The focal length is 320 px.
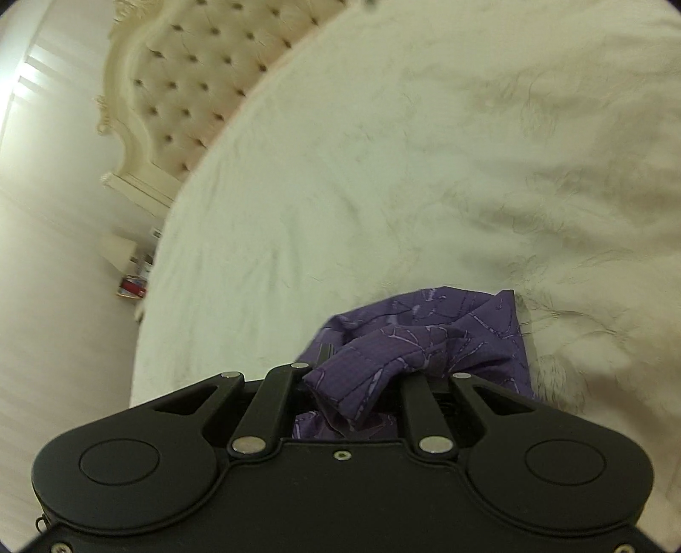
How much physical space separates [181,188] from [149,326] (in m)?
0.706

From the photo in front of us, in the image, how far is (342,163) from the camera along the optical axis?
454 mm

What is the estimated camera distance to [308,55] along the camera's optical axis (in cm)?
84.2

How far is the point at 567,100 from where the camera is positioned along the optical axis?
0.618 feet

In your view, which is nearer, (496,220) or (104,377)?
(496,220)

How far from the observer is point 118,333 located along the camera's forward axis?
4.656 feet

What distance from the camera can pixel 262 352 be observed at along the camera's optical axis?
0.407 meters

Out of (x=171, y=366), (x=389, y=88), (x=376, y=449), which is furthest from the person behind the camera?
(x=171, y=366)

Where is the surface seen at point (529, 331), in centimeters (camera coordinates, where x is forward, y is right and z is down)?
(18.9, 12.3, 2.8)

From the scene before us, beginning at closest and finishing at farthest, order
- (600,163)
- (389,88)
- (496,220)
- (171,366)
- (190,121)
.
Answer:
(600,163), (496,220), (389,88), (171,366), (190,121)

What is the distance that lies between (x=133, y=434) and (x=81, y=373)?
1.713m

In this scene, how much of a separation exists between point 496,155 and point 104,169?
5.672 feet

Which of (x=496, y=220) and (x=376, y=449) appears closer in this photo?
(x=376, y=449)

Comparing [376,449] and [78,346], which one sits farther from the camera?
[78,346]

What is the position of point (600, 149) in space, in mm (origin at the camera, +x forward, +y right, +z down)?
(164, 191, -105)

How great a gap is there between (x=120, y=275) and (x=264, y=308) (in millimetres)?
1643

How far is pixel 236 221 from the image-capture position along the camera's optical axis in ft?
2.212

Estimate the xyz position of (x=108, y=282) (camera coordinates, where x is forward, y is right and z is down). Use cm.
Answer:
(148.9, -141.3, -4.4)

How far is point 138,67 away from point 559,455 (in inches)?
61.94

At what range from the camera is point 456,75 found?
32.2cm

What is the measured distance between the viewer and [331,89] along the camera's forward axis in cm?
61.5

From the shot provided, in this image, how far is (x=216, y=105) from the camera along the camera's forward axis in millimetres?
1108

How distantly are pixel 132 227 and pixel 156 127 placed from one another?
633 millimetres
